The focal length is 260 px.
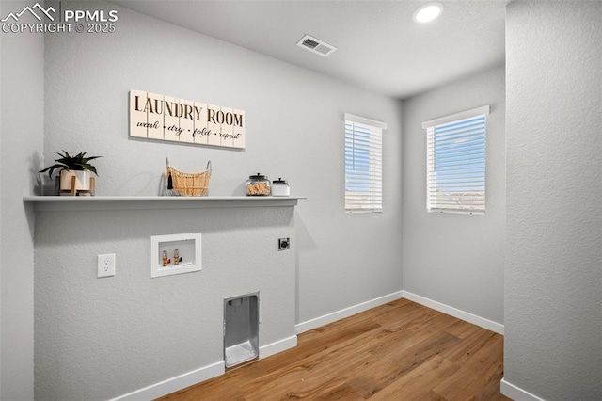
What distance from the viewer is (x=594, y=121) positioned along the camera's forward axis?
1.43m

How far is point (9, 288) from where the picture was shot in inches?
47.9

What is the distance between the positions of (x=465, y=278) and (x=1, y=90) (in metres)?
3.78

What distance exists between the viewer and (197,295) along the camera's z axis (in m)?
1.92

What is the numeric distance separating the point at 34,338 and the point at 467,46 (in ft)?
11.9

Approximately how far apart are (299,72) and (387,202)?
1870 millimetres

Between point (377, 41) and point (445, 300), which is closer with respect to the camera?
point (377, 41)

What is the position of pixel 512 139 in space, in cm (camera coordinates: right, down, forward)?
(139, -40, 175)

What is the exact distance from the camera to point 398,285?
11.6 ft

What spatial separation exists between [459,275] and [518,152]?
1.71 metres

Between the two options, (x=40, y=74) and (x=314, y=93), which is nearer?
(x=40, y=74)

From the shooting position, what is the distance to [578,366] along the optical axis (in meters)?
1.49

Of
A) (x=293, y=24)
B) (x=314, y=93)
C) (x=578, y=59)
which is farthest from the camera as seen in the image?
(x=314, y=93)

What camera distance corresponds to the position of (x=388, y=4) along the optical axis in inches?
69.9

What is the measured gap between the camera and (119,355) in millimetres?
1669

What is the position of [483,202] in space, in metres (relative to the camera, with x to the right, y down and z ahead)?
(1.88, 0.02, 2.74)

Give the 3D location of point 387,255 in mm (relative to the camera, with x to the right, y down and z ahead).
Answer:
(1103, 705, 3395)

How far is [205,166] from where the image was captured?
82.7 inches

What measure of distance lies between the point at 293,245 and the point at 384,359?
1.21m

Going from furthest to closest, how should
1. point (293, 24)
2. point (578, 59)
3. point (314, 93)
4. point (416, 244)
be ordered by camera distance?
point (416, 244) > point (314, 93) > point (293, 24) > point (578, 59)

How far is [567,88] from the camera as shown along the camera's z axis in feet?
4.98

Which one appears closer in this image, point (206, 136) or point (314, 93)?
point (206, 136)

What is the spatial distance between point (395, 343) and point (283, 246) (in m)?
1.38
